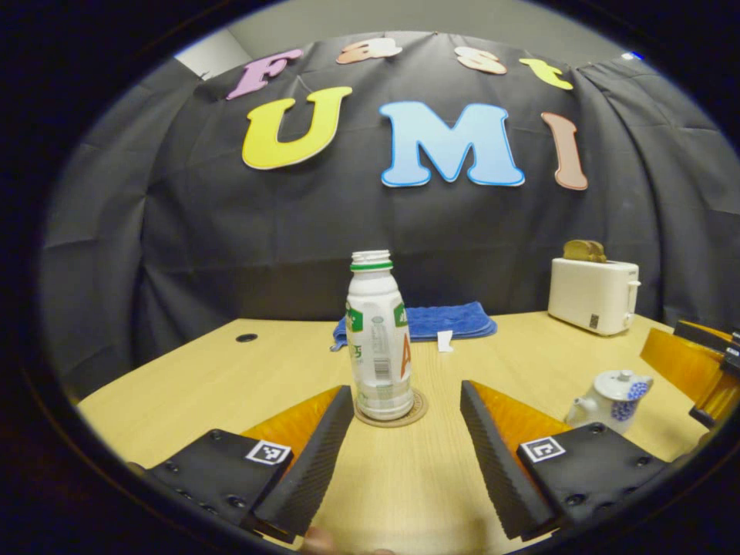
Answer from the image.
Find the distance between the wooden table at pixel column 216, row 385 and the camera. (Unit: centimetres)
31.4 centimetres
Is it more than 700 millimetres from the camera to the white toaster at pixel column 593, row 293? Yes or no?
No
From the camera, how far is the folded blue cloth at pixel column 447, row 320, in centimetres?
49.6 centimetres
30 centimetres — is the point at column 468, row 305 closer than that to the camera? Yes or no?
No
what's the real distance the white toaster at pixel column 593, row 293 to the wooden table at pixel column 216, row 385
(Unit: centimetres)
74.8 centimetres
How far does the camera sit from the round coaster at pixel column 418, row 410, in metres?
0.244 metres
